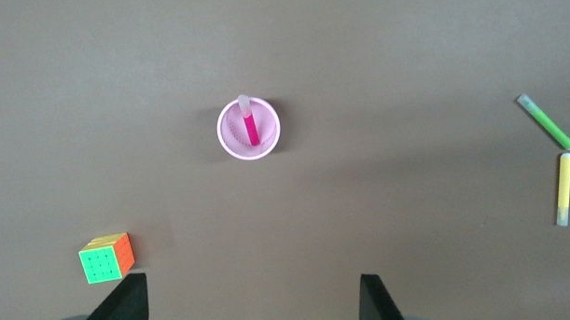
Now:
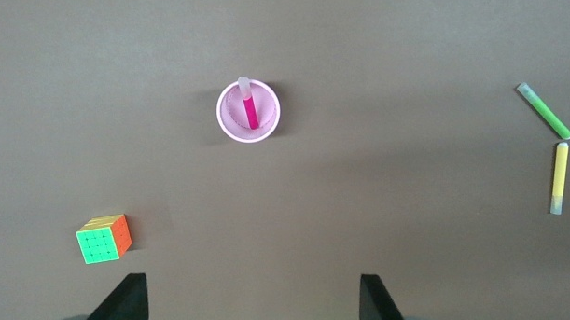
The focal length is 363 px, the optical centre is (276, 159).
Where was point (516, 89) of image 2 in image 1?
[516, 100]
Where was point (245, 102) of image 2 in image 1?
[246, 119]
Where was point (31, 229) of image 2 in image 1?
[34, 249]
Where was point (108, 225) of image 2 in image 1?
[111, 244]
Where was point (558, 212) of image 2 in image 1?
[564, 223]
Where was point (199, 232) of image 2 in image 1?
[201, 250]
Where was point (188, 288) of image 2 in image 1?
[192, 307]
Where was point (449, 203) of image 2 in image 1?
[453, 217]
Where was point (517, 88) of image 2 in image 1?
[517, 99]
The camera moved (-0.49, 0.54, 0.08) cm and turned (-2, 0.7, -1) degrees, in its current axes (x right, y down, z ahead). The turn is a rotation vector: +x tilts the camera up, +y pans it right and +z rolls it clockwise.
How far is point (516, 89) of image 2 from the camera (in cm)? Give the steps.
Match in image 1: (516, 100)
Lens distortion: small
Corrected for the turn = (516, 100) rotated by (2, -0.7, 1) degrees = (512, 92)
Shift in x = 512 − 516 = -4 px, too small to triangulate
Depth ≈ 60.6 cm
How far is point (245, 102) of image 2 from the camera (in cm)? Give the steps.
Match in image 1: (246, 119)
Lens distortion: small
Corrected for the turn = (246, 119) rotated by (2, -0.7, 1) degrees = (242, 106)
Shift in y = 106 − 102 = 4 px, too small to triangulate
Depth ≈ 52.2 cm
